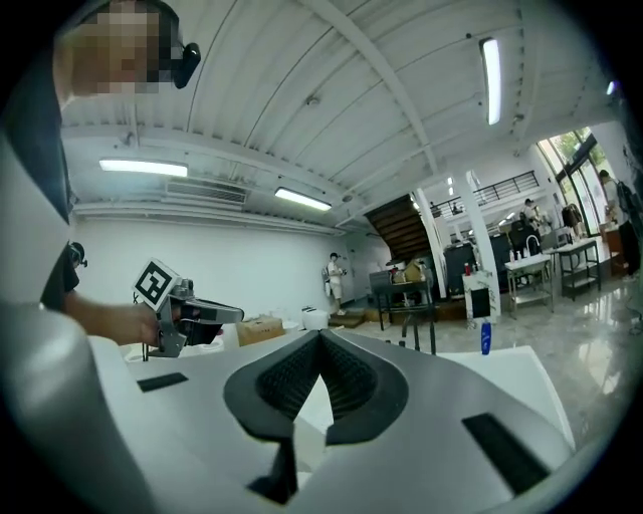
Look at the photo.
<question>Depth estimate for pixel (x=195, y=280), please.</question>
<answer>about 2.26m</answer>
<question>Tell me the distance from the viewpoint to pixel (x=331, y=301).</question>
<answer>about 4.36m</answer>
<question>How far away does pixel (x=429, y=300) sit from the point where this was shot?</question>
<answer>about 2.11m</answer>
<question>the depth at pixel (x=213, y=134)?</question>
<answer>about 1.32m</answer>
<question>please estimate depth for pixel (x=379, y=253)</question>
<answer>about 6.85m</answer>
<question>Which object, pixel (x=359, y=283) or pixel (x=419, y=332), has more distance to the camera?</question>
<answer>pixel (x=359, y=283)</answer>
